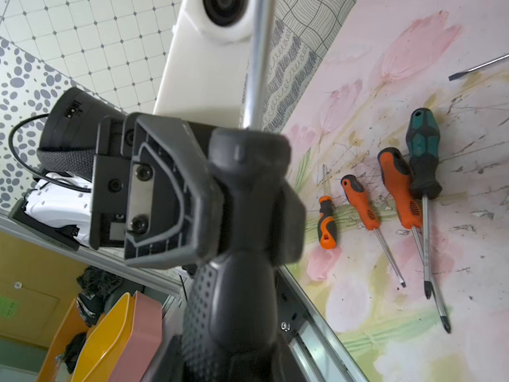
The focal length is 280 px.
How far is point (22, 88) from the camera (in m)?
0.575
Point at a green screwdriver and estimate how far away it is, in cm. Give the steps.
Position in the image: (423, 134)
Edge pixels: (421, 107), (431, 292)
Span in pixels = √((431 - 421)² + (292 - 107)²) = 185 px
True span ≈ 20.0 cm
Depth = focal length · true span / span in pixels = 280 · 20.0 / 185 = 30.3 cm
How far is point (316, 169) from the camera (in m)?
0.506
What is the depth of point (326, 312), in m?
0.364
